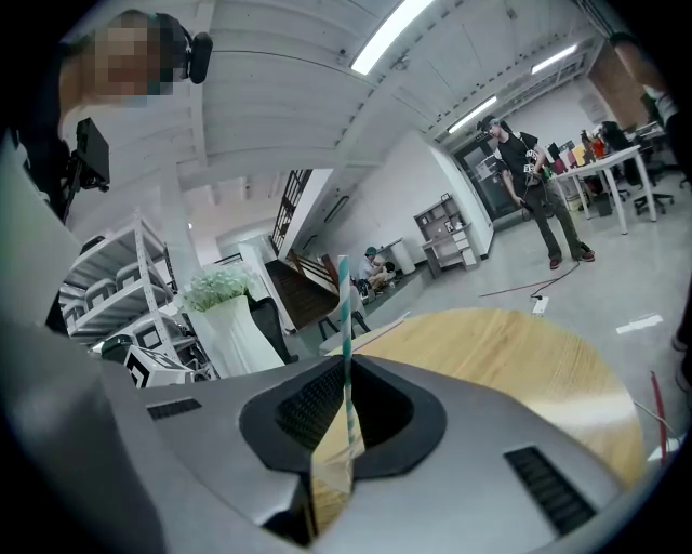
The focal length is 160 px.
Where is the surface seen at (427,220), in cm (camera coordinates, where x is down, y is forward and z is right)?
(-114.7, 309.0, 164.5)

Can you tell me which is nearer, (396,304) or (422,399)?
(422,399)

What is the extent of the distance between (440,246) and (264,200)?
5.74 meters

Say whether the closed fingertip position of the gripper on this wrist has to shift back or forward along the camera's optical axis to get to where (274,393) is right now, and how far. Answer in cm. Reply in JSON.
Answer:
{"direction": "back", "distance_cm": 4.3}

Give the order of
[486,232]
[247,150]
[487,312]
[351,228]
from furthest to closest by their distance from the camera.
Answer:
1. [351,228]
2. [486,232]
3. [247,150]
4. [487,312]

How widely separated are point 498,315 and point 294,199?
496.2 centimetres

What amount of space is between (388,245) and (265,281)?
290.1 centimetres

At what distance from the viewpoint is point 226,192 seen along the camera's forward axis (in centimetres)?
403.9

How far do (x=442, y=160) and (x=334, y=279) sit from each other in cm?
371.6

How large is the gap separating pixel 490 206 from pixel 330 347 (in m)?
5.47

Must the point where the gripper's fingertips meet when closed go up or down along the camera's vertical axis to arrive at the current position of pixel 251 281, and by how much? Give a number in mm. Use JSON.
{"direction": "up", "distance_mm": 42}

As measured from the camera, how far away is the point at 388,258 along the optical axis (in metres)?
3.83

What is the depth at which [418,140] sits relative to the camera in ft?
8.22

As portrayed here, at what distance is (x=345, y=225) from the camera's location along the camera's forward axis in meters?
4.77

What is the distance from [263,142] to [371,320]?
2.81 meters

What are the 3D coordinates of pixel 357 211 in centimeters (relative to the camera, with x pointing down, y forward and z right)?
(-174.1, 425.7, 25.5)

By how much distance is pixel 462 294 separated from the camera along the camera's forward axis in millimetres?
1891

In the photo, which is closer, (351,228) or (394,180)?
(394,180)

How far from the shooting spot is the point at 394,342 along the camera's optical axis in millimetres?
367

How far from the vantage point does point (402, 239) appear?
3.60m

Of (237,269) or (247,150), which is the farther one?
(247,150)

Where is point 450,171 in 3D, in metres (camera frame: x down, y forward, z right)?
(-2.125, 2.682, 2.086)

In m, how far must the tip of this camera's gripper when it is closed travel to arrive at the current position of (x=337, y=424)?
0.19

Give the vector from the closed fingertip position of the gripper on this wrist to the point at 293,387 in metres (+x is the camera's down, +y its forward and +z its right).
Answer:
(0.000, -0.040, -0.019)

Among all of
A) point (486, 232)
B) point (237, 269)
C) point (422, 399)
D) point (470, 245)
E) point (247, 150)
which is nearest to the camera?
point (422, 399)

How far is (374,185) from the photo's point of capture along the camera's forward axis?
3.62m

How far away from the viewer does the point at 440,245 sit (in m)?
3.09
